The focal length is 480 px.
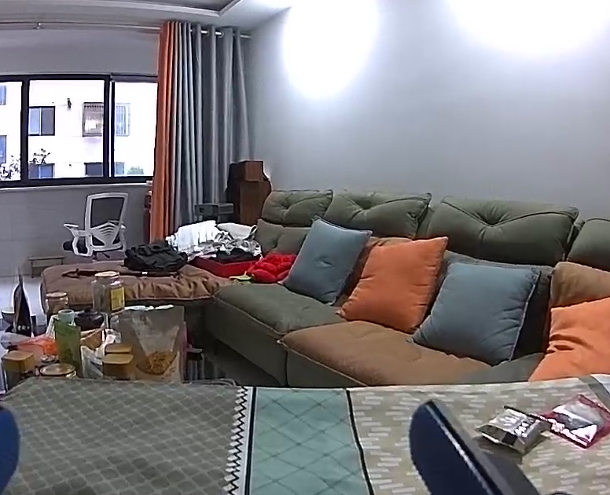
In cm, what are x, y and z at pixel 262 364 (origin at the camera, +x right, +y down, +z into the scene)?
(-16.9, 48.6, 197.7)

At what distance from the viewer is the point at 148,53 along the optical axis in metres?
4.13

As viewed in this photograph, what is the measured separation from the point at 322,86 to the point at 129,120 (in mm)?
2305

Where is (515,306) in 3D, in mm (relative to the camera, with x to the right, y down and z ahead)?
(700, 181, 1483)

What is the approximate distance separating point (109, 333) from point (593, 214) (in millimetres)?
1747

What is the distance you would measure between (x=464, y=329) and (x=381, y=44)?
181.1 cm

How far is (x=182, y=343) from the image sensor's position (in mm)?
1202

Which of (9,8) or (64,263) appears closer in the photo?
(9,8)

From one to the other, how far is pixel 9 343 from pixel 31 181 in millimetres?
3325

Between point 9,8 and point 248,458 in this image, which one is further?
point 9,8

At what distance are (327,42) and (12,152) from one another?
10.001ft

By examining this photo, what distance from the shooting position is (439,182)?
234.3 centimetres

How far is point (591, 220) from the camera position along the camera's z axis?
1522 mm

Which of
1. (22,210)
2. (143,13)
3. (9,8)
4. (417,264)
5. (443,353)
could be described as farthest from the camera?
(22,210)

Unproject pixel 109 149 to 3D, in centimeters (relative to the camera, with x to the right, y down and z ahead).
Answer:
(-186.9, -97.5, 436.9)

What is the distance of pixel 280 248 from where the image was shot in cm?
283.0

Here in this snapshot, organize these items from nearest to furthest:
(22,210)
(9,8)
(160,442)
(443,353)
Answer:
(160,442) < (443,353) < (9,8) < (22,210)

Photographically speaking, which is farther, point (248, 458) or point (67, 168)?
point (67, 168)

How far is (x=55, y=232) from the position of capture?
13.598 feet

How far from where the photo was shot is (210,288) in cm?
241.6

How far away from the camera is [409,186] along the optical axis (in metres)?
2.52

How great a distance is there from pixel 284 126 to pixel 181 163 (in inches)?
33.83

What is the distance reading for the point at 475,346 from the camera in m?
1.49
